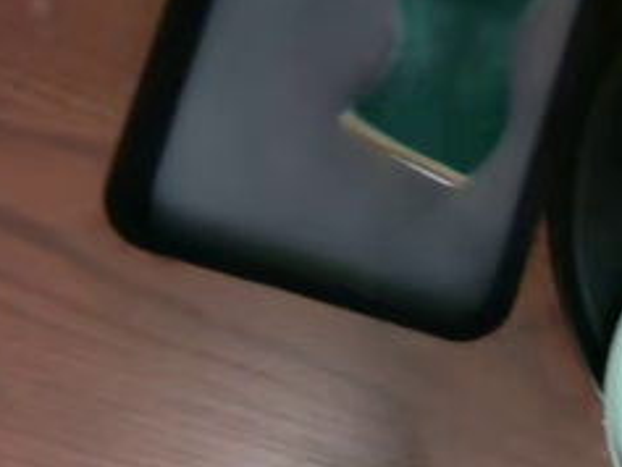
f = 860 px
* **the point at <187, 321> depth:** 17 in
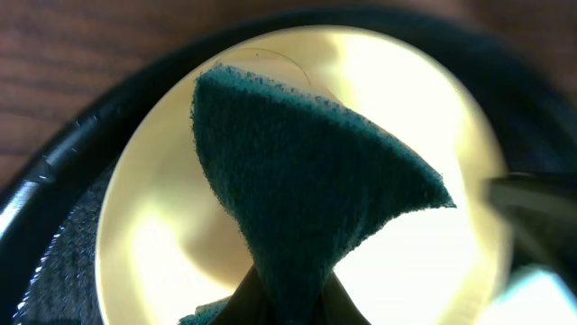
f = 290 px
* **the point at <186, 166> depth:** 5 in
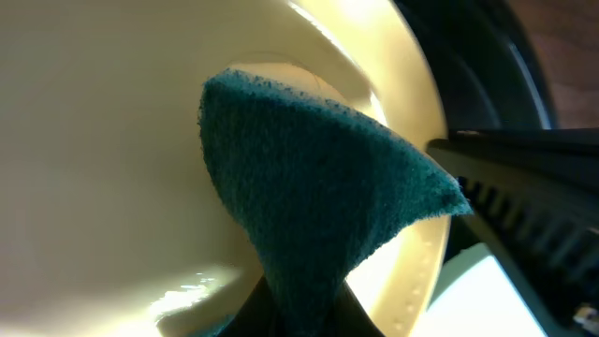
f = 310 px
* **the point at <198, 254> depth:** 4 in
